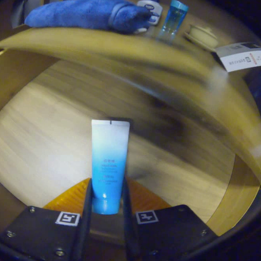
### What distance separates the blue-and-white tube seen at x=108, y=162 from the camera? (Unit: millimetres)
121 mm.

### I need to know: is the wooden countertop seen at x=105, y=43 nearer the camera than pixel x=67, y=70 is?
Yes.

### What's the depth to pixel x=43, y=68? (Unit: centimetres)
17.3 cm.

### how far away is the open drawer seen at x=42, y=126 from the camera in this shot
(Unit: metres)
0.145 m.

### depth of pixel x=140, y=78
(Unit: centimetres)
7.9 cm.

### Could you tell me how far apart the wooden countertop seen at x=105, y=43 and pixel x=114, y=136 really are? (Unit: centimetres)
10.3 cm.

